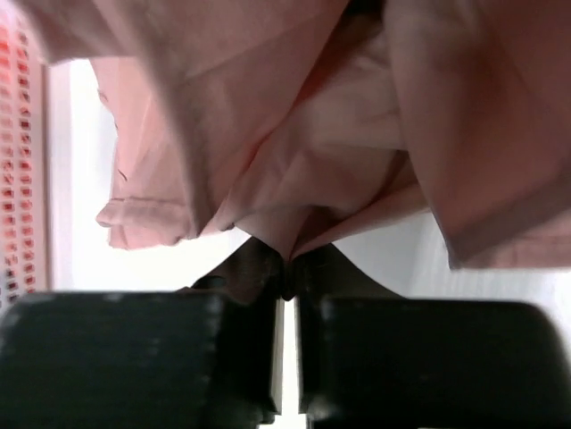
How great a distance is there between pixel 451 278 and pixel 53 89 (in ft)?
1.107

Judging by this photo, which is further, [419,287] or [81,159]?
[81,159]

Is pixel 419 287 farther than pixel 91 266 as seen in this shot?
No

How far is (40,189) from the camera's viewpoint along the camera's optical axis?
0.957ft

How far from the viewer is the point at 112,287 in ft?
0.872

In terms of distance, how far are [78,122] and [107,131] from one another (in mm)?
40

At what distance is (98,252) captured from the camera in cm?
26.6

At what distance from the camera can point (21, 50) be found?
272 mm

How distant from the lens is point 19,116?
10.67 inches

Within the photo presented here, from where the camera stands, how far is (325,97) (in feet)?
0.380

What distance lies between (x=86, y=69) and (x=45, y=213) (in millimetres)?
129

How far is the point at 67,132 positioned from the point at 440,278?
0.991ft

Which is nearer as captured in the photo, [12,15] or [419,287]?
[419,287]

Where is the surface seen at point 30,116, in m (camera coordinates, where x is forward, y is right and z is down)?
(0.281, -0.221, -0.067)

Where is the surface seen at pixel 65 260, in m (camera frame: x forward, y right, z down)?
(0.287, -0.198, 0.052)

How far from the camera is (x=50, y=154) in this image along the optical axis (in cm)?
29.7

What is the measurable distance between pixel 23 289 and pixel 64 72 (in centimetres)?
18.5

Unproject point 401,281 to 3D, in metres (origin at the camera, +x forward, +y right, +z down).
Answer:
(0.159, 0.047, 0.037)

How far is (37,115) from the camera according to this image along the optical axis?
28.7 cm

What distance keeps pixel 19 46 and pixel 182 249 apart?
20.8 centimetres

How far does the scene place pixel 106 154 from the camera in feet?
0.858
